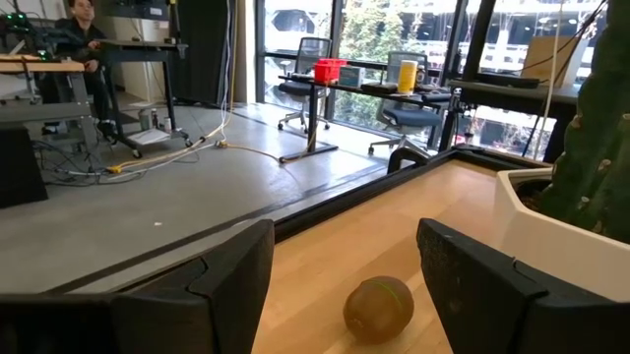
The range from the camera to the kiwi @ (x=379, y=307) is 26 cm.
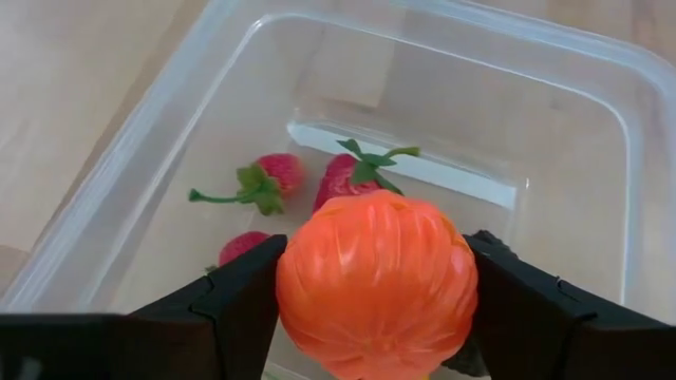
The range from the camera to the bright orange fruit @ (x=376, y=284) is 8 cm.
